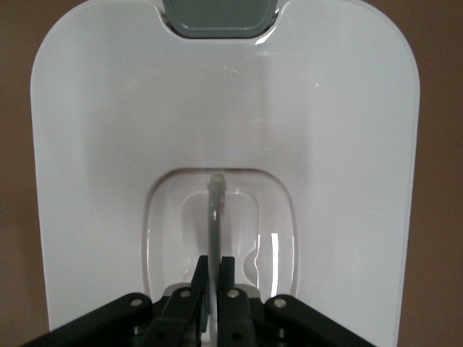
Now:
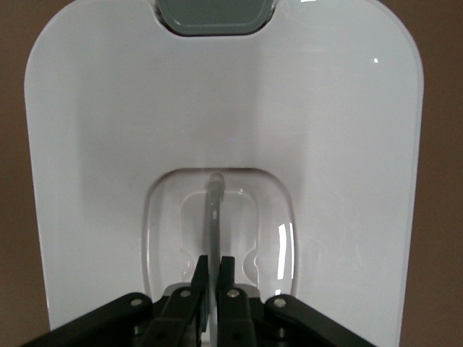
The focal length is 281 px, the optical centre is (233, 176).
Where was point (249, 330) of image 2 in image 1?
on the gripper
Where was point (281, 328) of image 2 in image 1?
on the gripper
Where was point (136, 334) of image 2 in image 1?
on the gripper
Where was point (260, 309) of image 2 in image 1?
on the gripper
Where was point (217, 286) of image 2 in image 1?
on the gripper
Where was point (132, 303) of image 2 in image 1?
on the gripper
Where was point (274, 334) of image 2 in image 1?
on the gripper
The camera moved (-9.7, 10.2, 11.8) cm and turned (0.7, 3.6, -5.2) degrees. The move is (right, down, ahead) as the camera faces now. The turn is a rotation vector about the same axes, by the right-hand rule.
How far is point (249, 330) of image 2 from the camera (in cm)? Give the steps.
Same point in image 1: it moves with the camera, so can't triangulate
Depth ≈ 8.9 cm
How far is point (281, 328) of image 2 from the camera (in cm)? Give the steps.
Same point in image 1: it moves with the camera, so can't triangulate
Depth ≈ 10.4 cm
